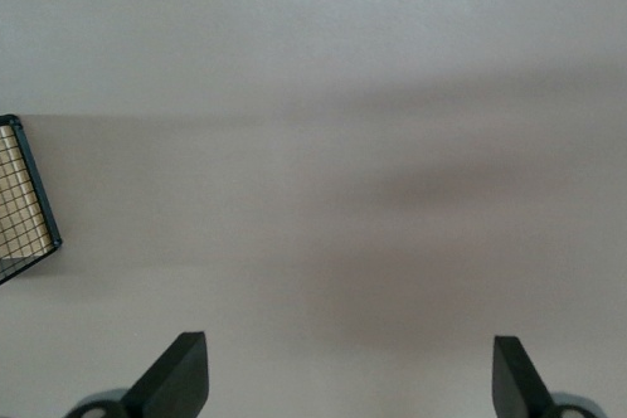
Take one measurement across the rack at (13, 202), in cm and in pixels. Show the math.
Physical span ≈ 15.8 cm
Opposite edges: (21, 125), (21, 272)
Span in the image = 272 - 125 = 147 px
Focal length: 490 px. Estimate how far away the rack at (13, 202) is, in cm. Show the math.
Depth = focal length * physical span / span in the image = 490 * 15.8 / 147 = 52.7 cm
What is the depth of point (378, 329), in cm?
56.9
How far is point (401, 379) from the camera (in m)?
0.588
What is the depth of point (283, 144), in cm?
50.8
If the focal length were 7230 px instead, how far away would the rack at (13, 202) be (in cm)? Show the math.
Depth = focal length * physical span / span in the image = 7230 * 15.8 / 147 = 777.1 cm
